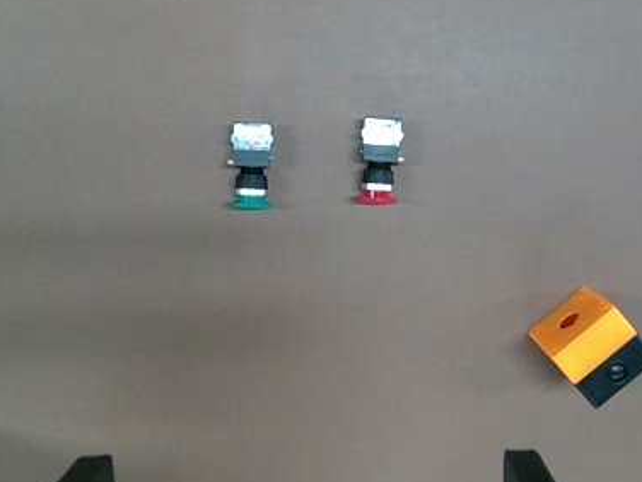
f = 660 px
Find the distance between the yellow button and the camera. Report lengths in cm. This image doesn't seem to have a yellow button in it.
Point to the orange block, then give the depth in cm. x=593, y=346, 56.2 centimeters
